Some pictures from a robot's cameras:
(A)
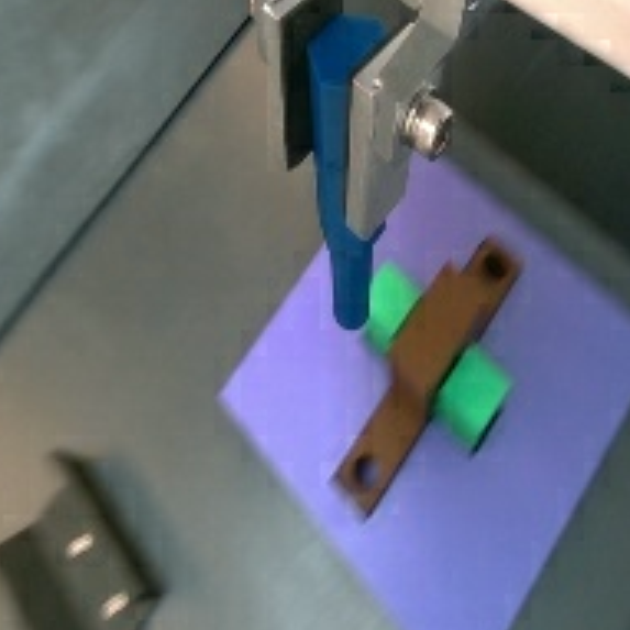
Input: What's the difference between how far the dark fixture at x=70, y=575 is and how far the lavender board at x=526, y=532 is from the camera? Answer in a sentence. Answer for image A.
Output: The difference in camera distance, the dark fixture at x=70, y=575 minus the lavender board at x=526, y=532, is 0.092 metres.
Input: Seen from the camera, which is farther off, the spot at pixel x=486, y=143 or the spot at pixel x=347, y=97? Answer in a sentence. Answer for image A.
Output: Given the spot at pixel x=486, y=143 and the spot at pixel x=347, y=97, the farther one from the lens is the spot at pixel x=486, y=143.
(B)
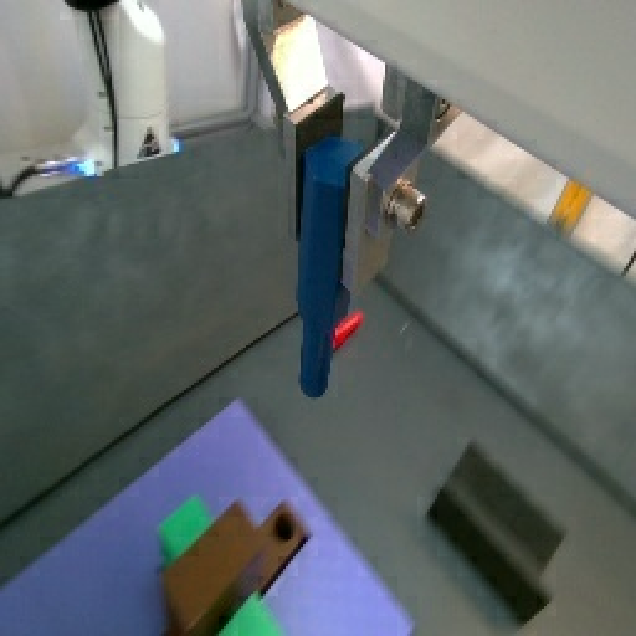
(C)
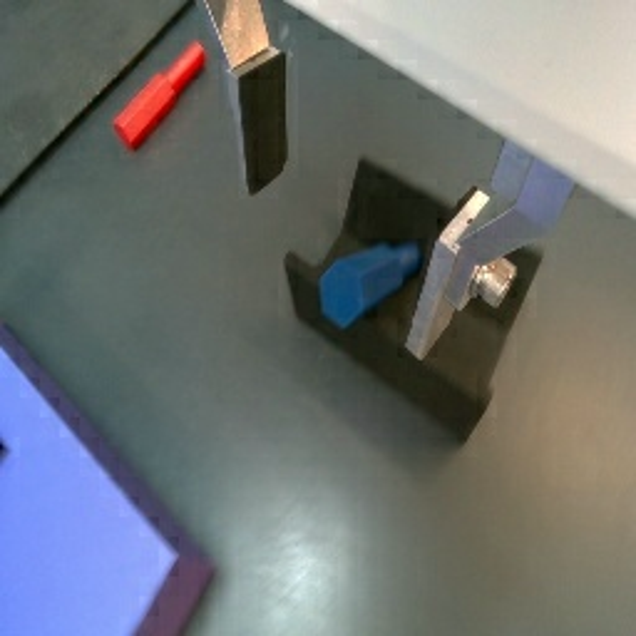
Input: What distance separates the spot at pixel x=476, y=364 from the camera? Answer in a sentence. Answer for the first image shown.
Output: In camera coordinates, the spot at pixel x=476, y=364 has a depth of 0.325 metres.
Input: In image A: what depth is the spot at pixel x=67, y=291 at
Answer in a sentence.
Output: The depth of the spot at pixel x=67, y=291 is 0.517 metres.
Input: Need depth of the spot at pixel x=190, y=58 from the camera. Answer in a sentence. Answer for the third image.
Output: Measured from the camera, the spot at pixel x=190, y=58 is 0.360 metres away.
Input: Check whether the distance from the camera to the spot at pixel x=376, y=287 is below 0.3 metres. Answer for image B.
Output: Nope
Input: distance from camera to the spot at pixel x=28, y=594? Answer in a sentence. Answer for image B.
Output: The spot at pixel x=28, y=594 sits 0.280 metres from the camera.
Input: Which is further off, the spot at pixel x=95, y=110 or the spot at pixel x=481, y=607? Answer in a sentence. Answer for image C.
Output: Between the spot at pixel x=95, y=110 and the spot at pixel x=481, y=607, the object deeper in the scene is the spot at pixel x=95, y=110.
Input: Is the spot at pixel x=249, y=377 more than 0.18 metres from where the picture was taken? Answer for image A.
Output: Yep
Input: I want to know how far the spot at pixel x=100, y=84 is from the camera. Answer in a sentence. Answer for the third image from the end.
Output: The range from the camera to the spot at pixel x=100, y=84 is 0.514 metres.
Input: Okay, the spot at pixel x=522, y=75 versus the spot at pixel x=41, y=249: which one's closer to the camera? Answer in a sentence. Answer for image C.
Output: Between the spot at pixel x=522, y=75 and the spot at pixel x=41, y=249, the one that comes first in depth is the spot at pixel x=522, y=75.
